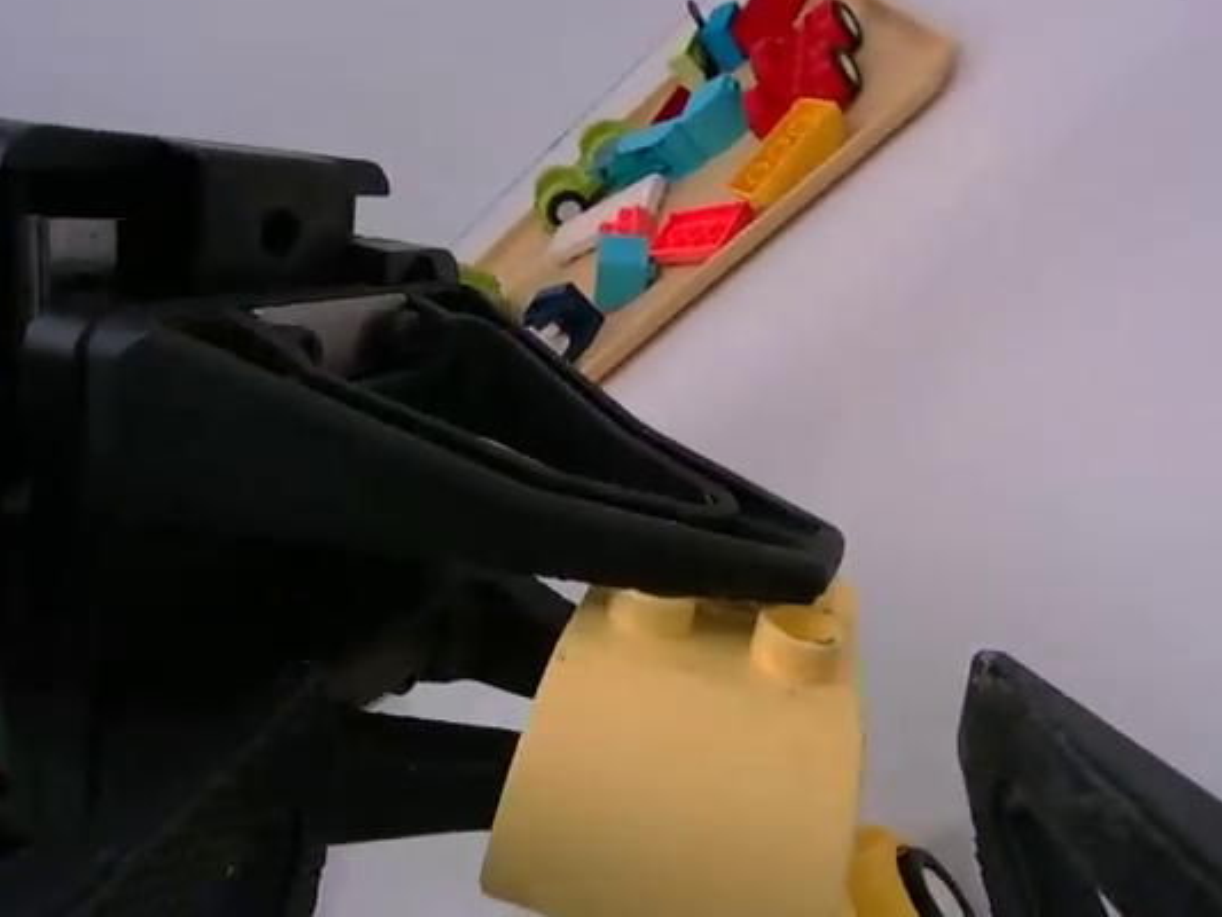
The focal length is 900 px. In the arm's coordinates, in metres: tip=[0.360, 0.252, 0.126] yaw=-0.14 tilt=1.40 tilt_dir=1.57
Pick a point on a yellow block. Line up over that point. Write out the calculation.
Yellow block: pixel (686, 766)
Going straight down, the gripper lands at: (648, 706)
Offset right in the image ~ 0.006 m
Offset up in the image ~ -0.010 m
Image right, in the arm's axes = (cos(yaw), sin(yaw)) = (cos(-0.14), sin(-0.14)) = (0.990, -0.140)
Image up, in the arm's axes = (-sin(yaw), cos(yaw)) = (0.140, 0.990)
Move = offset right * image right + offset up * image up = 0.006 * (0.990, -0.140) + (-0.010) * (0.140, 0.990) = (0.005, -0.011) m
Target = tip + move = (0.360, 0.252) + (0.005, -0.011) = (0.365, 0.241) m
Length of the move = sqrt(0.005**2 + (-0.011)**2) = 0.012 m
Lined up before moving (within 0.02 m)? 0.012 < 0.02, so yes
